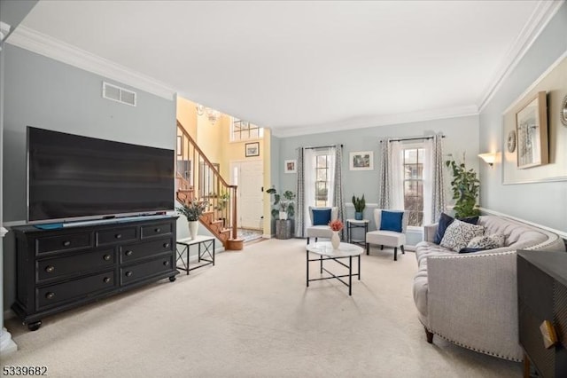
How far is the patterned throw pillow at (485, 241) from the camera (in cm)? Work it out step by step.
Endpoints: (466, 245), (504, 240)
Actual span ≈ 37.6 cm
Span in pixels = √((504 - 466)² + (245 - 240)²) = 38 px
Focal length ≈ 270 px
Depth = focal length · actual span / span in pixels = 270 · 37.6 / 38 = 267.2 cm
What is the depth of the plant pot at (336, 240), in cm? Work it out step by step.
Endpoints: (335, 230), (335, 249)
Actual span ≈ 24.9 cm
Span in pixels = 249 - 230 = 19 px
Depth = focal length · actual span / span in pixels = 270 · 24.9 / 19 = 353.8 cm
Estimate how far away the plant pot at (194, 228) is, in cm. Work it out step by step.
Endpoints: (193, 220), (193, 239)
Actual span ≈ 28.5 cm
Span in pixels = 239 - 220 = 19 px
Depth = focal length · actual span / span in pixels = 270 · 28.5 / 19 = 405.0 cm
